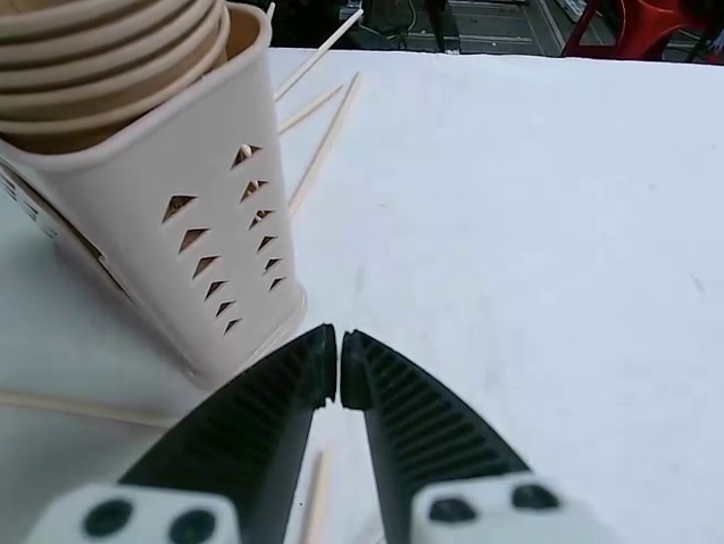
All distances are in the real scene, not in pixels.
A straight line from point (399, 272) to point (209, 248) would be 14 cm long.
Checking point (399, 272) against point (251, 196), the farther from the camera turns out to be point (399, 272).
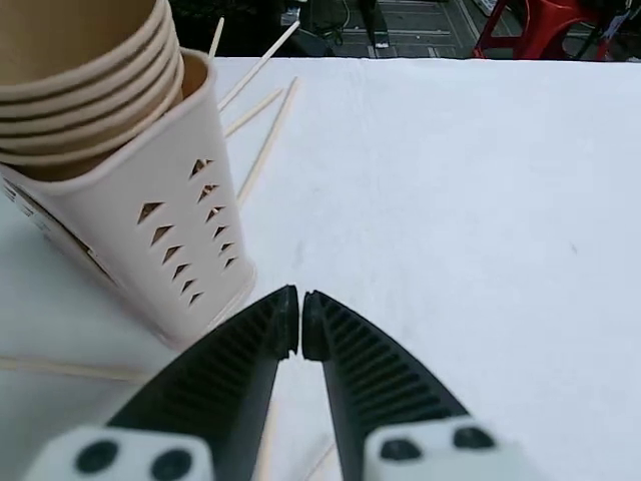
A straight line from point (550, 194) to point (400, 326) would be 17 cm long.
Checking point (252, 71) against point (195, 375), the farther from the camera turns out to be point (252, 71).
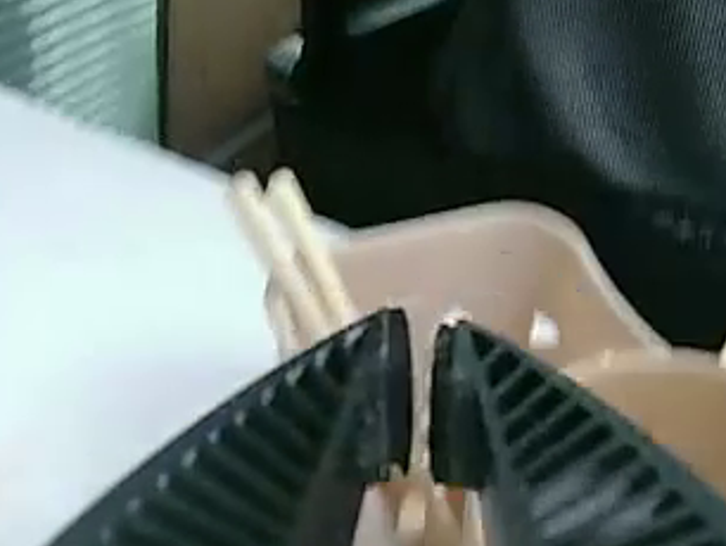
A straight line from point (112, 319) to point (200, 513) would be 39 cm long.
Checking point (88, 404) against point (200, 513), the farther from the camera turns out to be point (88, 404).
